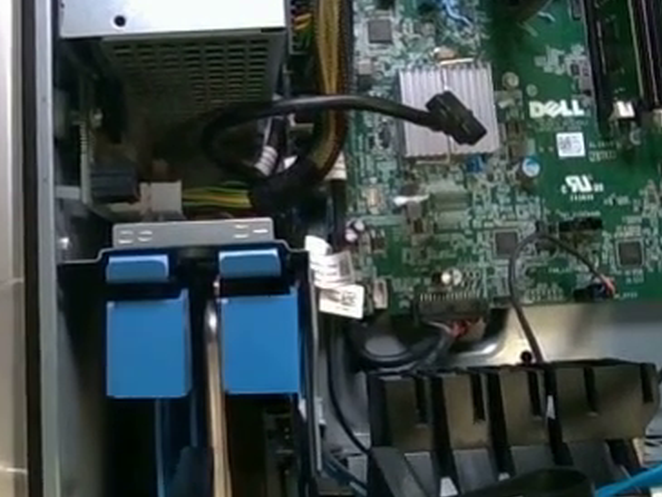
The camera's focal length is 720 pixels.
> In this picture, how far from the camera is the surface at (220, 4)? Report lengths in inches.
7.5in
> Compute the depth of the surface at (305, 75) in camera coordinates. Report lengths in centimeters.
33.8cm
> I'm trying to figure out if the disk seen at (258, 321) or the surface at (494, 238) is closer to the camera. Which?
the disk seen at (258, 321)
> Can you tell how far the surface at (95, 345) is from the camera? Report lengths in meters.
0.217m
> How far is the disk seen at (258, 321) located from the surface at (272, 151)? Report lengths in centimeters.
16.1cm
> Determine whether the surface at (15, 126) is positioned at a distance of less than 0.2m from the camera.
no
